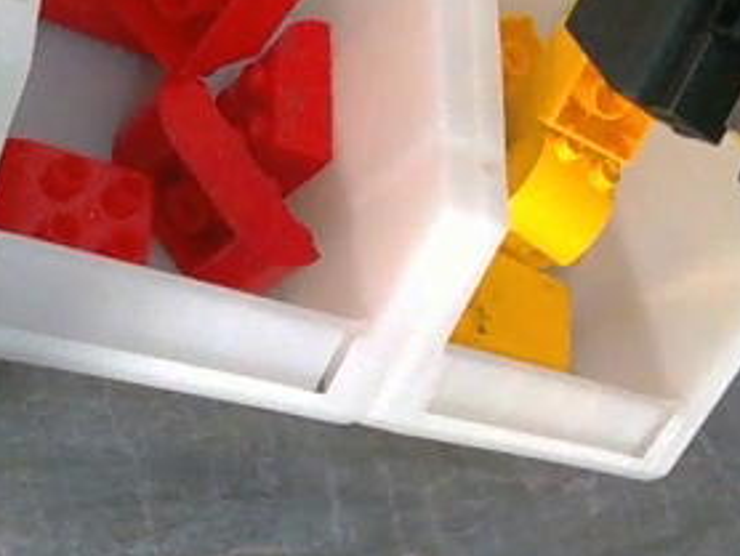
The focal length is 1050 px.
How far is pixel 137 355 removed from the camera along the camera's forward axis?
243mm

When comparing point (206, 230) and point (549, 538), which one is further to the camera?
point (549, 538)

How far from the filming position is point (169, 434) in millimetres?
279

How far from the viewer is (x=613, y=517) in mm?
364

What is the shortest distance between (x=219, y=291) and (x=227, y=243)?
31 millimetres

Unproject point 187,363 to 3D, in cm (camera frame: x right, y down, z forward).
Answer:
(-4.3, 2.0, 24.9)

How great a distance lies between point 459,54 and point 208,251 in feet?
0.28

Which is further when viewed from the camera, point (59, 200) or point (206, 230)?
point (206, 230)

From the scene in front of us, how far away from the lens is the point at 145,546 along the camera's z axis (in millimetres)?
265

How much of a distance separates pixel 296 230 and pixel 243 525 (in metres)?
0.08

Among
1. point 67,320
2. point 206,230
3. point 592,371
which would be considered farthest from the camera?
point 592,371

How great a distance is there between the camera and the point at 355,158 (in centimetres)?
29.5

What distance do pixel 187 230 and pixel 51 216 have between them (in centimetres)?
4.2

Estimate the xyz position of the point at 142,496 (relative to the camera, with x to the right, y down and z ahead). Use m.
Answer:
(-0.058, 0.056, 0.269)

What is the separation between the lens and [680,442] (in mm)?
334

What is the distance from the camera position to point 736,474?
0.41 metres

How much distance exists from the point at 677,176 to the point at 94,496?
21.7 centimetres

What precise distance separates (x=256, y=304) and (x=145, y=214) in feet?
0.14

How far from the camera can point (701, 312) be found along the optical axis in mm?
334

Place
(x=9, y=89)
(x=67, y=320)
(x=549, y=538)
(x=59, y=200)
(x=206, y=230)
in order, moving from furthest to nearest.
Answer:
(x=549, y=538), (x=206, y=230), (x=59, y=200), (x=67, y=320), (x=9, y=89)

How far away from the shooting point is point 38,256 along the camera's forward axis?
225 mm

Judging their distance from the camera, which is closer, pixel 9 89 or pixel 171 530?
pixel 9 89

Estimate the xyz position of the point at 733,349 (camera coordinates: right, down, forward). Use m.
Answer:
(0.113, 0.022, 0.321)
